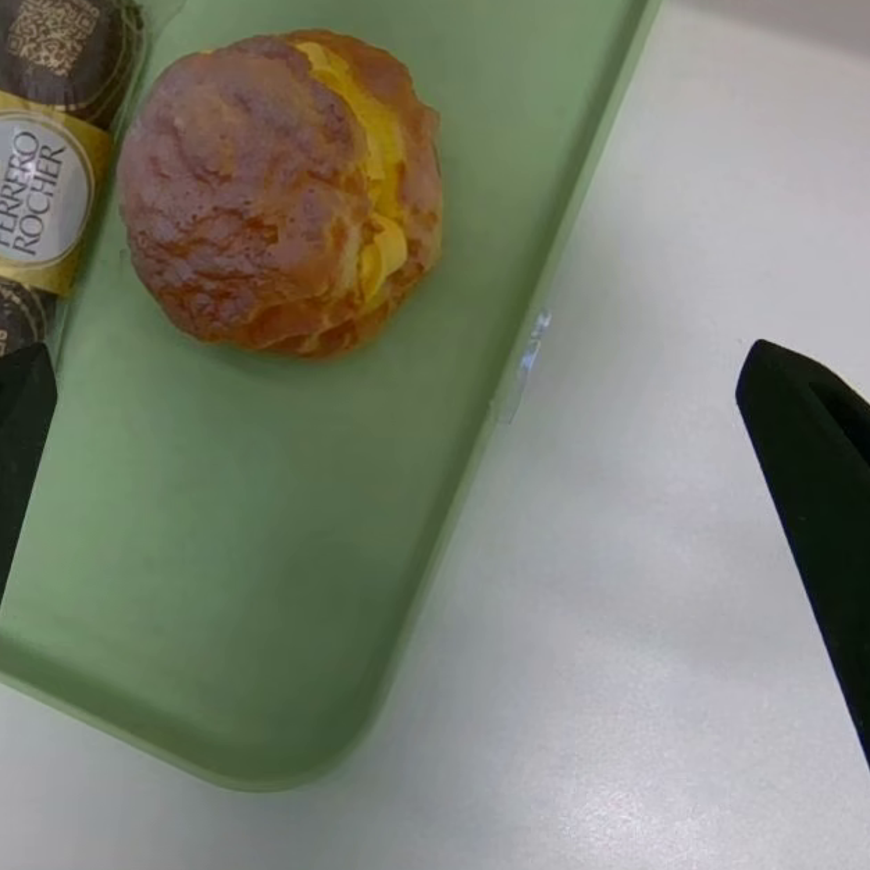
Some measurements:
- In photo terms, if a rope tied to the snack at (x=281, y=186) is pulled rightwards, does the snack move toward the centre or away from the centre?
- toward the centre
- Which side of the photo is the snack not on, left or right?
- right
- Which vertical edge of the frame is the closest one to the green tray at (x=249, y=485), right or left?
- left
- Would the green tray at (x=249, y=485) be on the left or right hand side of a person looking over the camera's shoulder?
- left
